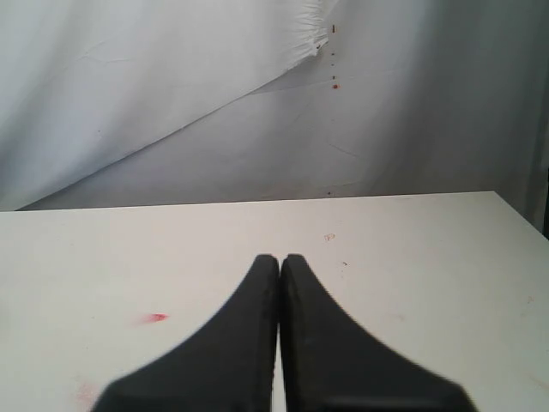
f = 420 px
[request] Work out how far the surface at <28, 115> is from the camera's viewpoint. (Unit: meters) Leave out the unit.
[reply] 0.873
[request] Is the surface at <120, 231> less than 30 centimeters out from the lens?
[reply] no
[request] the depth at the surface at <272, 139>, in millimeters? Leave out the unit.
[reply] 935
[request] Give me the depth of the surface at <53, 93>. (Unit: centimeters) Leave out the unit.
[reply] 85.7
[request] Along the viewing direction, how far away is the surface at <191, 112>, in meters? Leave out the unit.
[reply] 0.902
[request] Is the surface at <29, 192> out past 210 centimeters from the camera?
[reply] no
